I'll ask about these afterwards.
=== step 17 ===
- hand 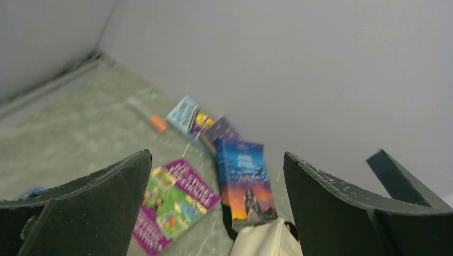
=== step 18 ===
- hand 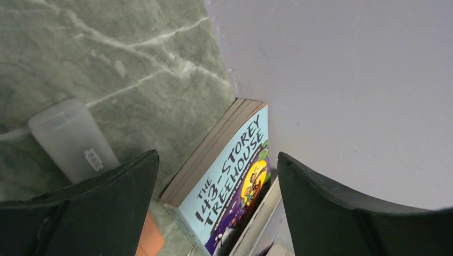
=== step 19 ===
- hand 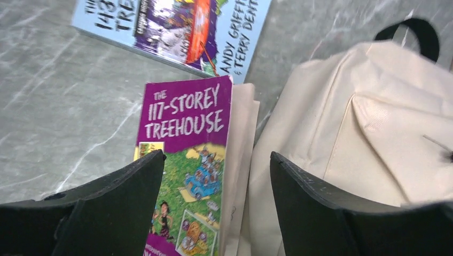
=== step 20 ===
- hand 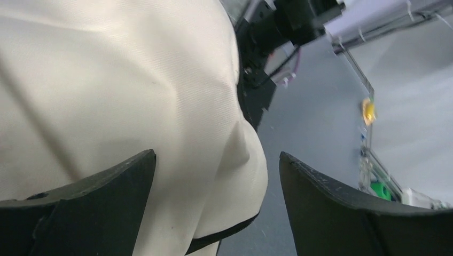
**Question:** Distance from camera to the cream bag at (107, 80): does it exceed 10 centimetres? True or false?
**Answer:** True.

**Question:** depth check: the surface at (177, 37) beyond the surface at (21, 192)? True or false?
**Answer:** True.

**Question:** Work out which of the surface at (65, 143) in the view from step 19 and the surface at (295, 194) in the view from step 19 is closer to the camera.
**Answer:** surface at (295, 194) in the view from step 19

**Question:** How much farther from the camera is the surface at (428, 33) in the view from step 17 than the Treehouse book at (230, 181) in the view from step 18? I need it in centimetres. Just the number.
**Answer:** 30.2

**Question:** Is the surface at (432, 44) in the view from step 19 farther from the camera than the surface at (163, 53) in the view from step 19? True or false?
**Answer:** True.

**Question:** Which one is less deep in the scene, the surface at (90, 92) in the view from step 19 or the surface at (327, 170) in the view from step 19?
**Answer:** surface at (327, 170) in the view from step 19

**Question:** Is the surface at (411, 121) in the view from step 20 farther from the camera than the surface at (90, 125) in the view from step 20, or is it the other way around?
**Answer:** surface at (411, 121) in the view from step 20

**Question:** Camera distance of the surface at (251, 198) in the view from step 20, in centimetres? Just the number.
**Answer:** 20.5

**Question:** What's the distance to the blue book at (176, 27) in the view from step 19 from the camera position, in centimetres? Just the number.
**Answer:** 25.9

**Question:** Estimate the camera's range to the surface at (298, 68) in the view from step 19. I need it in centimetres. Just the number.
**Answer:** 28.4

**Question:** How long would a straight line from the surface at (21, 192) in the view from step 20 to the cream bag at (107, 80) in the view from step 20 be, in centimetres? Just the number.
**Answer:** 8.1

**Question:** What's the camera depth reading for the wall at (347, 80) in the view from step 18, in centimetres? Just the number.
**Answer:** 17.4

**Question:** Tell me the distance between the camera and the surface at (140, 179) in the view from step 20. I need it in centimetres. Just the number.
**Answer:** 12.4

